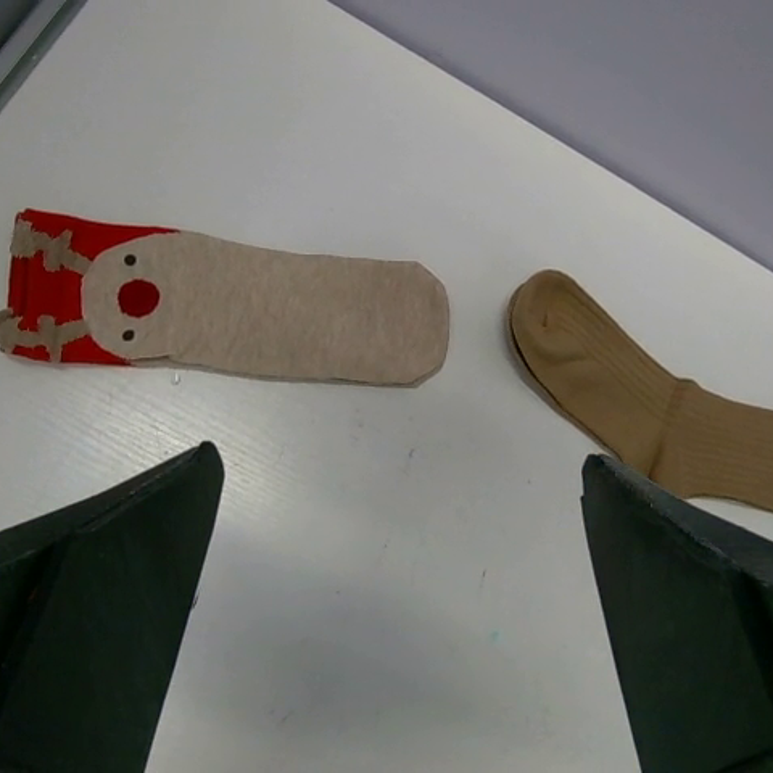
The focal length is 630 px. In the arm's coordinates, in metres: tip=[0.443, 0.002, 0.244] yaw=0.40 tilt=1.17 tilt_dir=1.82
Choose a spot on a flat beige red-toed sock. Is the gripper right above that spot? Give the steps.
Flat beige red-toed sock: pixel (282, 316)
Spot straight below the gripper: (286, 518)
Gap right in the image ~ -0.012 m
Gap up in the image ~ 0.116 m
Image right, in the arm's axes = (cos(yaw), sin(yaw)) = (cos(0.40), sin(0.40)) = (0.921, 0.389)
Image up, in the arm's axes = (-sin(yaw), cos(yaw)) = (-0.389, 0.921)
Move = gap right * image right + gap up * image up = -0.012 * (0.921, 0.389) + 0.116 * (-0.389, 0.921) = (-0.056, 0.102) m
Goal = tip + move = (0.443, 0.002) + (-0.056, 0.102) = (0.387, 0.104) m
Length of the move = sqrt((-0.056)**2 + 0.102**2) = 0.116 m
Lined up (within 0.02 m)? 0.116 >= 0.02, so no
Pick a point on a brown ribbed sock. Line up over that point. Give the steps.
Brown ribbed sock: pixel (636, 413)
Spot straight below the gripper: (286, 518)
Gap right in the image ~ 0.228 m
Gap up in the image ~ 0.077 m
Image right, in the arm's axes = (cos(yaw), sin(yaw)) = (cos(0.40), sin(0.40)) = (0.921, 0.389)
Image up, in the arm's axes = (-sin(yaw), cos(yaw)) = (-0.389, 0.921)
Move = gap right * image right + gap up * image up = 0.228 * (0.921, 0.389) + 0.077 * (-0.389, 0.921) = (0.180, 0.160) m
Goal = tip + move = (0.443, 0.002) + (0.180, 0.160) = (0.623, 0.162) m
Length of the move = sqrt(0.180**2 + 0.160**2) = 0.241 m
Already lined up (within 0.02 m)? 0.241 >= 0.02, so no
